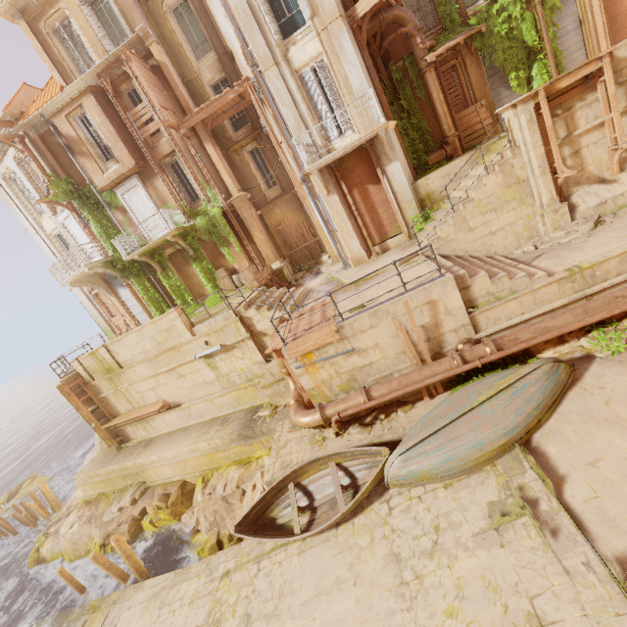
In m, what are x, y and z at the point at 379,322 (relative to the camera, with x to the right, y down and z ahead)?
(1.93, 0.27, 9.16)

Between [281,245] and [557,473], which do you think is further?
[281,245]

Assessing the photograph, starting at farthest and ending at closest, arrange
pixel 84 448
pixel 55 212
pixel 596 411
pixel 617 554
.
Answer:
pixel 84 448 → pixel 55 212 → pixel 596 411 → pixel 617 554

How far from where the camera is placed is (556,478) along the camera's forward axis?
20.2 feet

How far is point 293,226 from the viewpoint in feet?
63.0

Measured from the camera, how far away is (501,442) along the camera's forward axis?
7000 millimetres

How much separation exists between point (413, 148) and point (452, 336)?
9.08 meters

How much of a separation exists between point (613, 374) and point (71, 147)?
2432cm

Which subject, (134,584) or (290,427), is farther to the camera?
(134,584)

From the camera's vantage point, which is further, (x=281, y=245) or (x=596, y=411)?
(x=281, y=245)

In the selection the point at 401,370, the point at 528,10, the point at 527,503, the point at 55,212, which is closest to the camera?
the point at 527,503

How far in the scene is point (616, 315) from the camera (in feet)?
27.0

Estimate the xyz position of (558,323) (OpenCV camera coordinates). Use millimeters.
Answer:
(6348, 266, 8109)

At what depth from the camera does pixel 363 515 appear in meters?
8.20

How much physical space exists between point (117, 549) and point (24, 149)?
65.4ft

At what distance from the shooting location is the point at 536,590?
16.5ft

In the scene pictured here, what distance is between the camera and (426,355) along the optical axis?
9.14 metres

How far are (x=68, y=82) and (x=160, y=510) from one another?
21.7m

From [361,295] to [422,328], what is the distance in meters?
2.50

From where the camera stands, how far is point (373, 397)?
921 cm

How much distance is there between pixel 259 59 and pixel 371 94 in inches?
186

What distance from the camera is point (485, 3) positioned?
13.1m

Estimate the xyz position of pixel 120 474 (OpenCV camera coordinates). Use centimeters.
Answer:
(-1012, 843, 1639)
